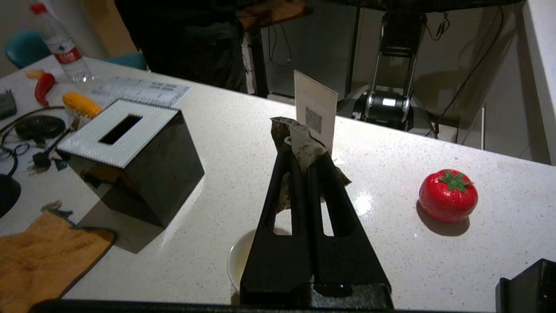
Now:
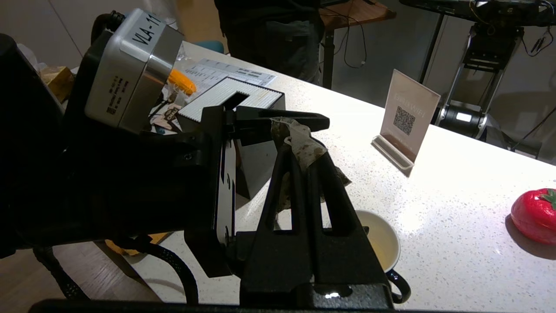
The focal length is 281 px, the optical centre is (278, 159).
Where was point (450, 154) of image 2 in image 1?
[365, 146]
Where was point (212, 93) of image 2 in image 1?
[101, 119]
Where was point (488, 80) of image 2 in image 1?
[407, 64]
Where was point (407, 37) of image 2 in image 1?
[330, 31]
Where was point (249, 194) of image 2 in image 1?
[160, 222]
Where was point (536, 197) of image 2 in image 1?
[435, 180]
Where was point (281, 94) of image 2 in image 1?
[178, 111]
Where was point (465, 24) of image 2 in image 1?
[377, 14]
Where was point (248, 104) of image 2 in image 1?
[141, 126]
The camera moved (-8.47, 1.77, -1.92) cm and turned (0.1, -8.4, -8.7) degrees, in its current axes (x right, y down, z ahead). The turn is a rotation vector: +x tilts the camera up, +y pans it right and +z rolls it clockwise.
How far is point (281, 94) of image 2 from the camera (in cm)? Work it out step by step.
Same point in image 1: (178, 111)
Lens distortion: small
With the camera's turn undone = (178, 111) rotated by (-0.1, 8.4, 8.7) degrees = (230, 102)
Parallax in x = 230 − 281 = -51 px
Pixels from centre = 230 − 278 = -48 px
Depth = (focal length × move right − pixels from centre × move ahead) ÷ parallax = (281 × (-8.47) − (-48) × (-1.92)) ÷ (-51) = (-2380.07 − 92.16) ÷ (-51) = -2472.23 ÷ (-51) = 48.5 cm
